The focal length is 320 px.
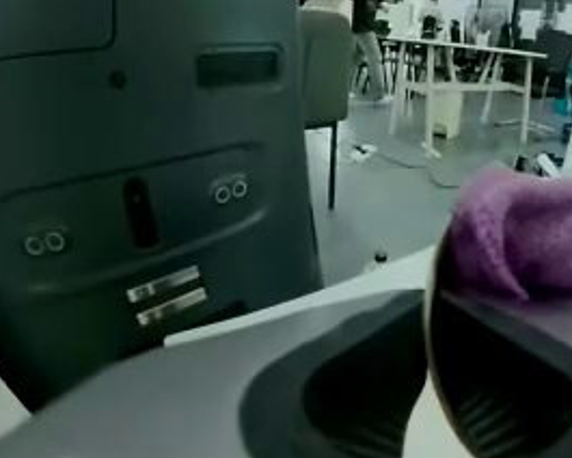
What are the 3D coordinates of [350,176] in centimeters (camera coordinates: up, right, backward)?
(26.1, 31.6, -163.6)

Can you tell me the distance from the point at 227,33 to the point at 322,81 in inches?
27.58

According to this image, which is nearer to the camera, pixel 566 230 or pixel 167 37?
pixel 566 230

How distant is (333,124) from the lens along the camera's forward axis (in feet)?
3.72

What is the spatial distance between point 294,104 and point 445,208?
1.11 meters

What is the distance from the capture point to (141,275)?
0.44m

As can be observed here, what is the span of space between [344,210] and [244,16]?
109.7 cm

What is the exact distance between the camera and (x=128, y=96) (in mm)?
338

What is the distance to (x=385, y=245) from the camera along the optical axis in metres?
1.19

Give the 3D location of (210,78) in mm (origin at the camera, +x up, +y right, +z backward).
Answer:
(166, -96, -371)

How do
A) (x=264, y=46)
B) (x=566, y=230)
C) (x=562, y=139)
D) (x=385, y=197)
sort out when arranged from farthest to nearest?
(x=562, y=139) → (x=385, y=197) → (x=264, y=46) → (x=566, y=230)

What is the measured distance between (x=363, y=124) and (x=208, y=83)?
84.29 inches

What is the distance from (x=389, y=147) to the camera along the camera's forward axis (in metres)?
1.91

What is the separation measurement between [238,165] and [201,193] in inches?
2.28

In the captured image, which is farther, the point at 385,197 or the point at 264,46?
the point at 385,197

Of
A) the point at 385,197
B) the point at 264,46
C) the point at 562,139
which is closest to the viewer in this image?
the point at 264,46

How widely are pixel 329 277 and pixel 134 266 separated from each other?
75.0cm

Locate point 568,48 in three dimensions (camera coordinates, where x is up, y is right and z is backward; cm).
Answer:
(134.4, 213.4, -159.1)

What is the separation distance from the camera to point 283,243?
544mm

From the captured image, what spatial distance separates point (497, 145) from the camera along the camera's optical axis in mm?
1874

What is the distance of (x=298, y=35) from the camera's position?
43.3 cm

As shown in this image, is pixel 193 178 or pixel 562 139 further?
pixel 562 139

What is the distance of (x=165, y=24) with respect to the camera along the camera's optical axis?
31.7 cm
